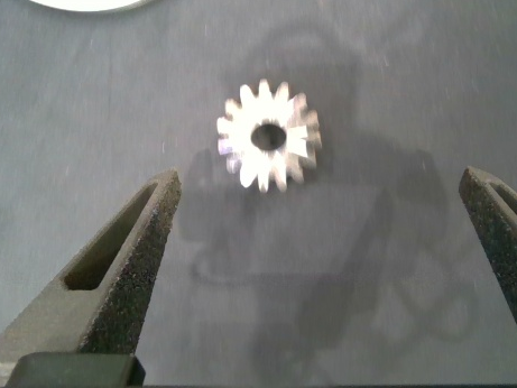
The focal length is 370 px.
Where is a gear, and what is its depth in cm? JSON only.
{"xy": [270, 138], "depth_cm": 16.4}
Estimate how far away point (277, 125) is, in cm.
14.7
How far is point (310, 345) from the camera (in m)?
0.205
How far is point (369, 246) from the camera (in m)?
0.185
